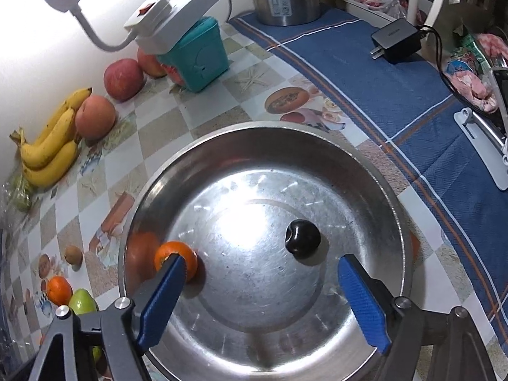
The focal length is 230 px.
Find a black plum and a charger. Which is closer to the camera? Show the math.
Black plum: at (301, 238), depth ≈ 15.9 cm
Charger: at (396, 41), depth ≈ 20.7 cm
Depths: 15.9 < 20.7
Closer to the camera: black plum
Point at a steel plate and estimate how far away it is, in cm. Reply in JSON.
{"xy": [335, 368], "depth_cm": 11.9}
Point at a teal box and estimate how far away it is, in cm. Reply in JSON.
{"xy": [195, 56], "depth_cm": 23.0}
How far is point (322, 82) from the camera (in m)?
0.242
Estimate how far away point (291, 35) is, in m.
0.299
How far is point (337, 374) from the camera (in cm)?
11.3
